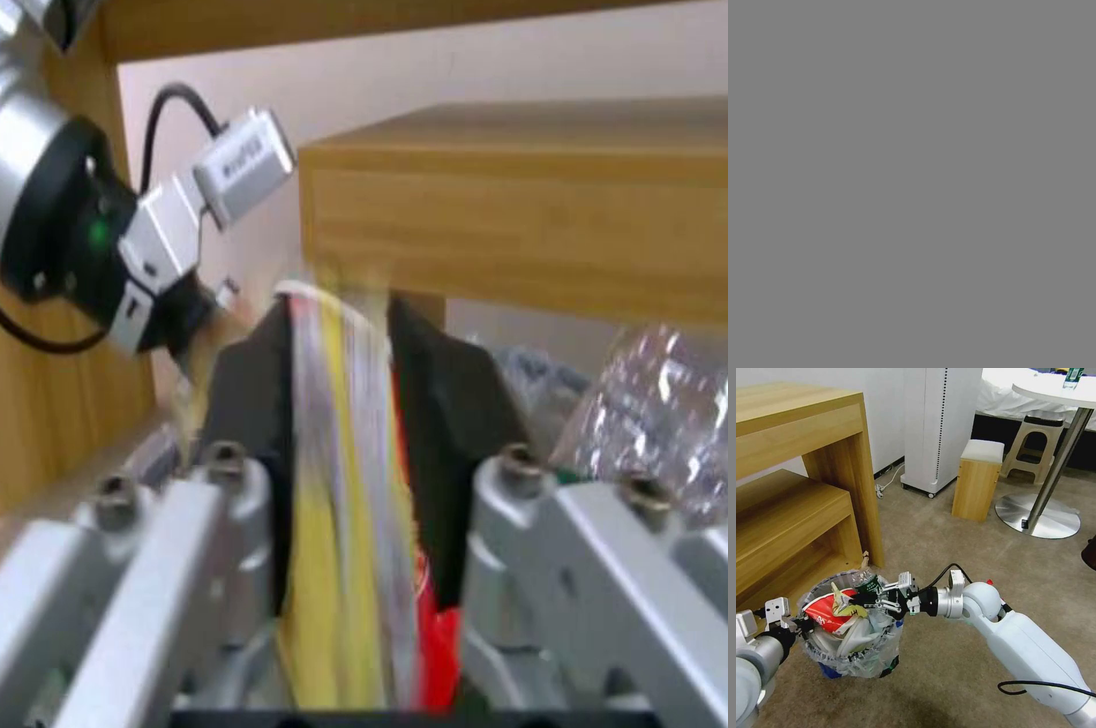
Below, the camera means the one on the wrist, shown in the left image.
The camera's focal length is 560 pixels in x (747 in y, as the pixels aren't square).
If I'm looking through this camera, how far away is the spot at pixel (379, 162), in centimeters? roughly 48 cm
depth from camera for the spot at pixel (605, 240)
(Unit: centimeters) roughly 43 cm
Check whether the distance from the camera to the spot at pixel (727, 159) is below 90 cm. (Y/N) Y
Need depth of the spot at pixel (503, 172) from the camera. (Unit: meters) roughly 0.45 m
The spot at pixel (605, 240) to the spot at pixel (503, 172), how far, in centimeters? roughly 8 cm
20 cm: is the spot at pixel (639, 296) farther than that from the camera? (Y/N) Y
